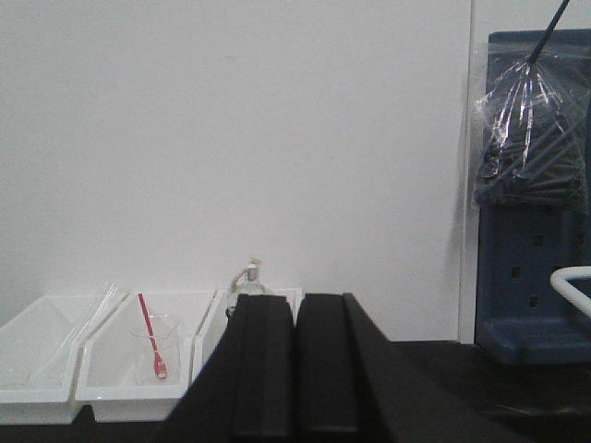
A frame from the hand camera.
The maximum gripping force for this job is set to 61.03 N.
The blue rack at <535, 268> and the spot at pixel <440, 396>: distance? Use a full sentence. The distance of the blue rack at <535, 268> from the spot at pixel <440, 396> is about 82 centimetres.
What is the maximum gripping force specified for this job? The maximum gripping force is 61.03 N.
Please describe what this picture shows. The picture shows white trays holding a few items, including a clear glass vessel, on a dark surface before a plain white wall, with a blue structure and a clear plastic bag on the right and dark gripper fingers in the foreground.
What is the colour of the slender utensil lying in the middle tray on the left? The slender utensil is red.
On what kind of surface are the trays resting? A dark, flat surface.
